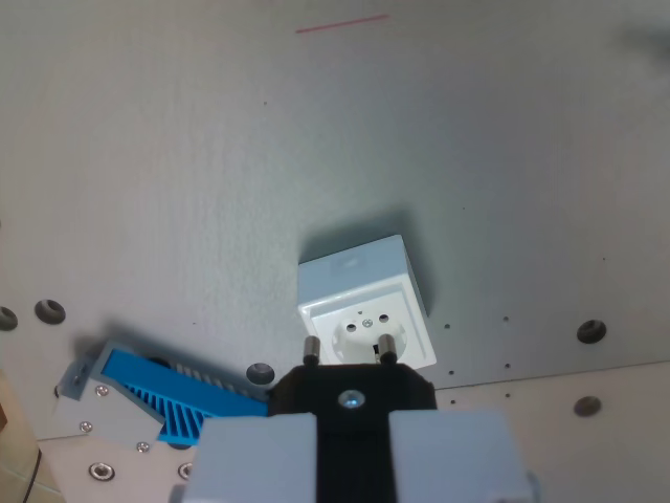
From where the picture was taken, the spot at pixel (399,271) is about 0.34 metres away.
The z-distance from the camera to the spot at pixel (142,212) is 0.36 metres.
Looking through the camera, the spot at pixel (118,320) is about 0.40 metres away.
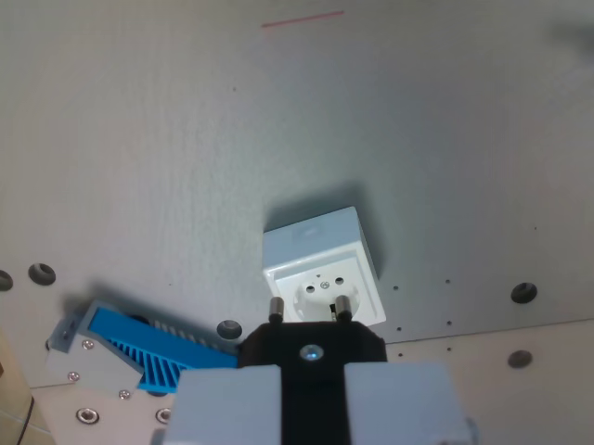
From where the picture was taken, the spot at pixel (216,68) is about 0.32 metres away.
The z-distance from the camera to the spot at pixel (413,175) is 0.36 metres.
Looking through the camera, the spot at pixel (355,297) is about 0.36 metres away.
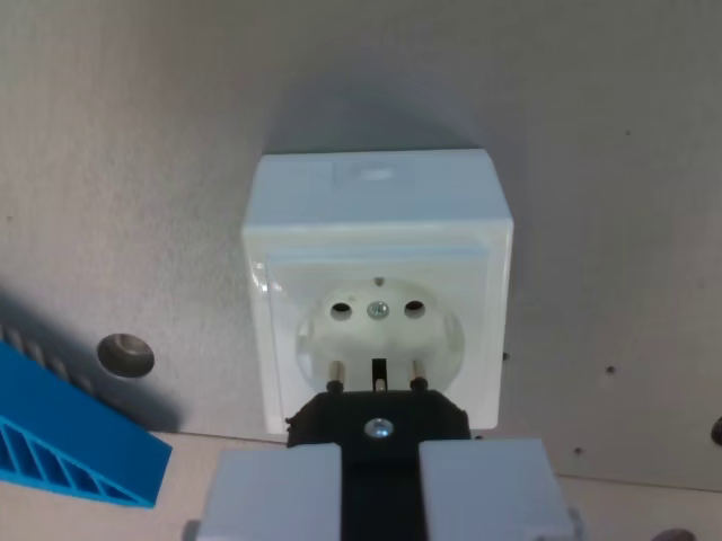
From where the picture was taken, the spot at pixel (173,358) is about 0.23 metres away.
The z-distance from the camera to the spot at pixel (99,386) is 0.24 metres.
Looking through the camera, the spot at pixel (624,336) is about 0.23 metres away.
